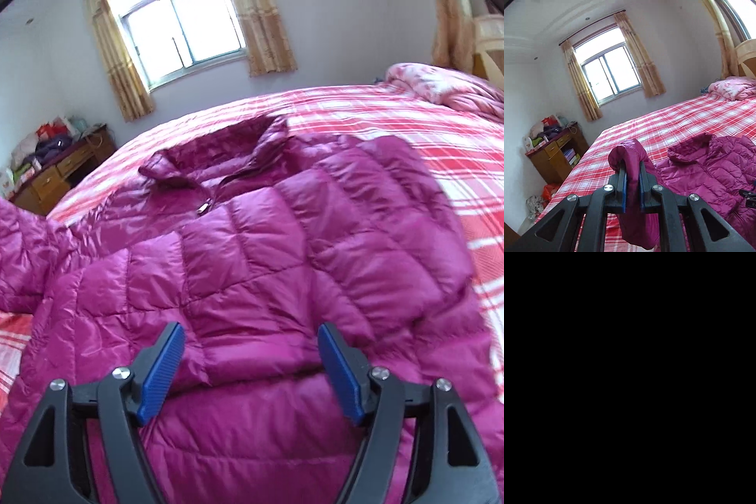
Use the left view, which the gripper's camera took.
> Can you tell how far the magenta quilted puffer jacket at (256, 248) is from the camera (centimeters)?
About 16.3 centimeters
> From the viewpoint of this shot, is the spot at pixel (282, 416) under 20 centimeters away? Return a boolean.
True
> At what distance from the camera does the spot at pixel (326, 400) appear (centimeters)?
About 9.4 centimeters
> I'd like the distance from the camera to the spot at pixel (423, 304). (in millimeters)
About 100 millimeters
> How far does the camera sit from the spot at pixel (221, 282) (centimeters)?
About 15.3 centimeters
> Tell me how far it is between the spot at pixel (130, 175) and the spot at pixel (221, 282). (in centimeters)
About 50.1 centimeters
